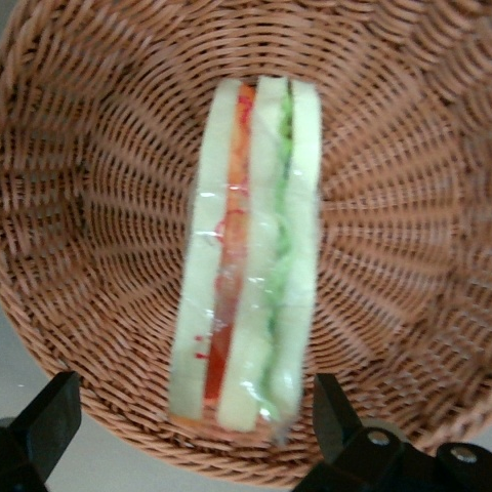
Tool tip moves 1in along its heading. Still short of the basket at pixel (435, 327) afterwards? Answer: yes
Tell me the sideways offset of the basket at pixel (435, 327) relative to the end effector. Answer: right 12.8cm
